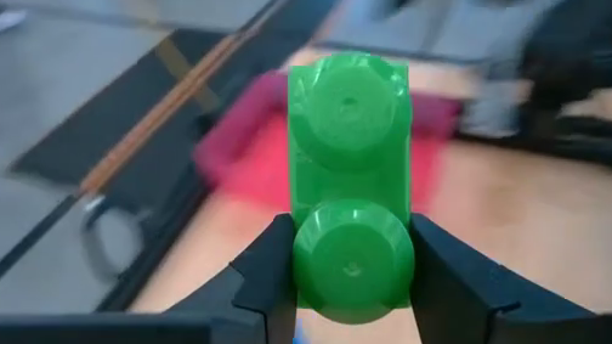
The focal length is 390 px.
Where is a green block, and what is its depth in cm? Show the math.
Pixel: (349, 90)
Edge pixels: (348, 53), (353, 322)
Apparent span = √((353 - 348)² + (322 - 53)²) = 269 px
Physical span ≈ 5.8 cm
Depth = focal length × physical span / apparent span = 390 × 5.8 / 269 = 8.4 cm
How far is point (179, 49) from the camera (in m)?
2.539
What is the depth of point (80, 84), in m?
2.328
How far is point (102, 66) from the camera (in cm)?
246.9
